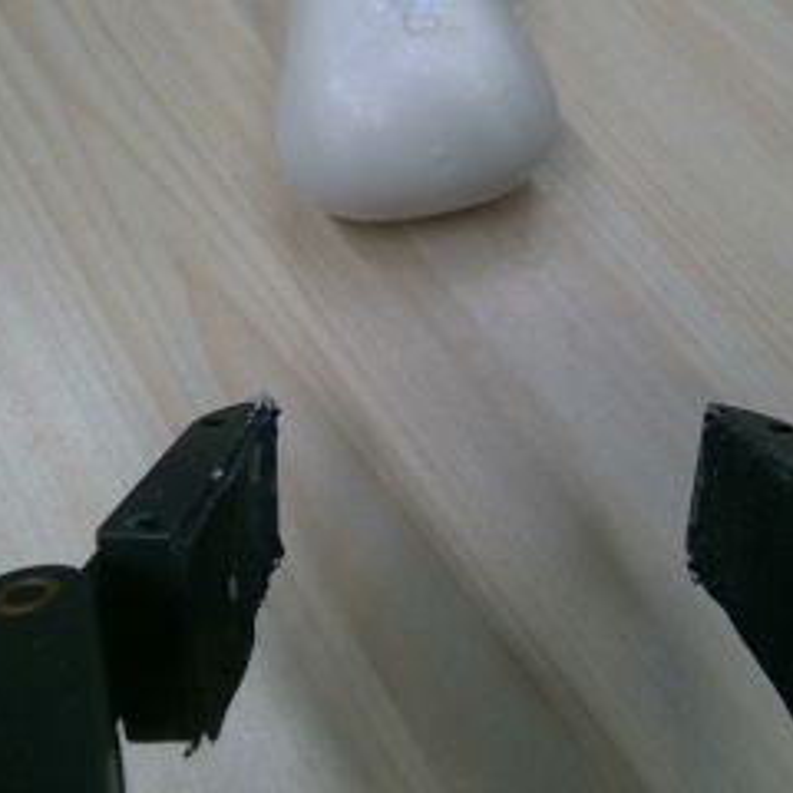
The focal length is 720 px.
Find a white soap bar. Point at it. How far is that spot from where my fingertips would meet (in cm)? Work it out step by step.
Where the fingertips would meet: at (471, 437), depth ≈ 11.2 cm
White soap bar: at (417, 100), depth ≈ 11.7 cm
Forward = object depth - fingertip depth = 11.7 - 11.2 = 0.5 cm
Right of the fingertips ≈ -0.8 cm
Down from the fingertips ≈ -5.5 cm
Distance = √(forward² + right² + down²) = √(0.5² + (-0.8)² + (-5.5)²) = 5.6 cm
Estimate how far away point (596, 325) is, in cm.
14.1
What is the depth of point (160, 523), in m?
0.067
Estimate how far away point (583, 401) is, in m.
0.137
